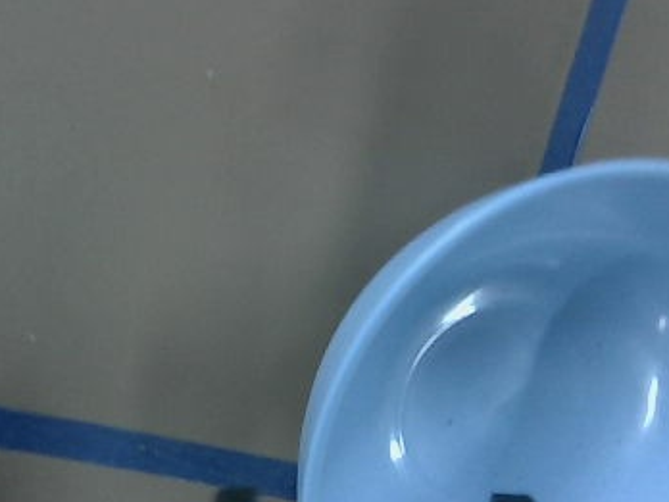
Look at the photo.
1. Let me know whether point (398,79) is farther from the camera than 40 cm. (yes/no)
No
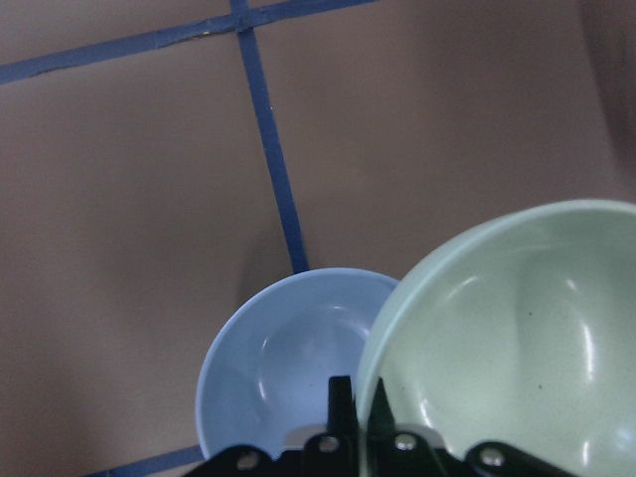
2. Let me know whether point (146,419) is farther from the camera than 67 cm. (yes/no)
No
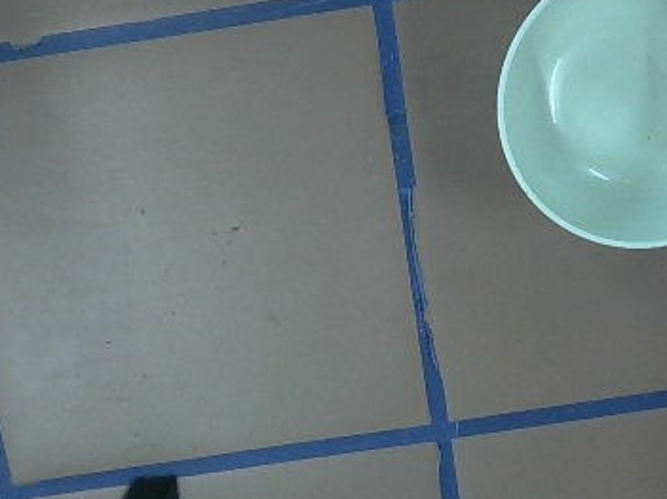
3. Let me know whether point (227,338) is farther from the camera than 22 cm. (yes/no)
Yes
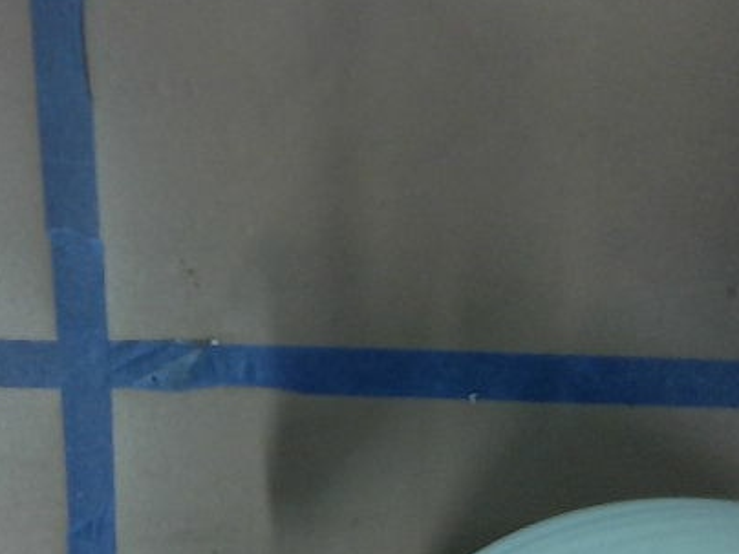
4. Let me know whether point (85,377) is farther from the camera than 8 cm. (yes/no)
Yes
